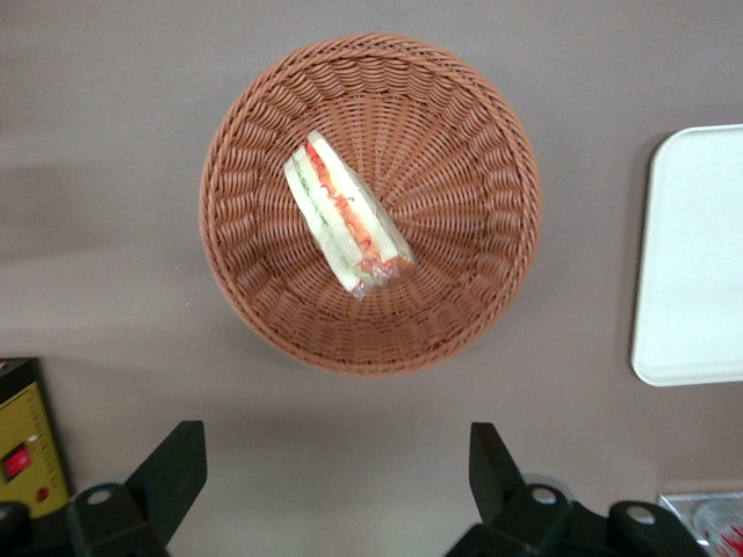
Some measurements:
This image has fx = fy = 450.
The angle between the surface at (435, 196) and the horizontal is 4°.
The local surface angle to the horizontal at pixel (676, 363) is 1°.
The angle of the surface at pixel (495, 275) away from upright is 28°.
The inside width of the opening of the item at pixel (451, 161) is 27.3 cm.
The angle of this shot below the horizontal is 74°.
